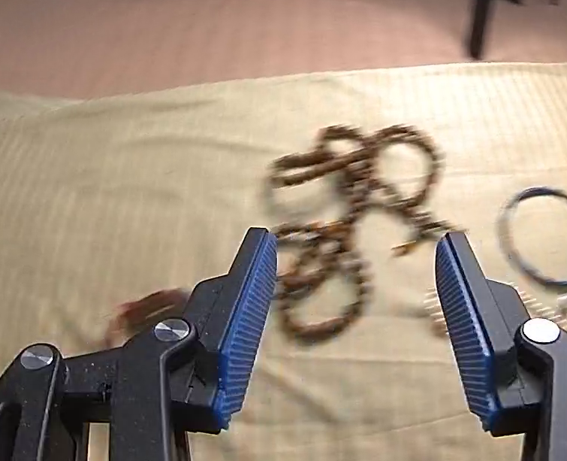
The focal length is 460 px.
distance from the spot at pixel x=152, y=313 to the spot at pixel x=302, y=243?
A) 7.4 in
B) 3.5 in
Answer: B
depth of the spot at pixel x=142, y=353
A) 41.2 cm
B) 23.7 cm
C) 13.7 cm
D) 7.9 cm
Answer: D
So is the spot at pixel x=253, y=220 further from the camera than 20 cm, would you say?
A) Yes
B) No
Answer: A
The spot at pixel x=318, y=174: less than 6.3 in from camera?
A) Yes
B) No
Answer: B
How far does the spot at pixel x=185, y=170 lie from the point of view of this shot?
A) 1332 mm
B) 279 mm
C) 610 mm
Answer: B
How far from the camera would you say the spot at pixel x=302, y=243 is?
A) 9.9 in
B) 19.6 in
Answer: A
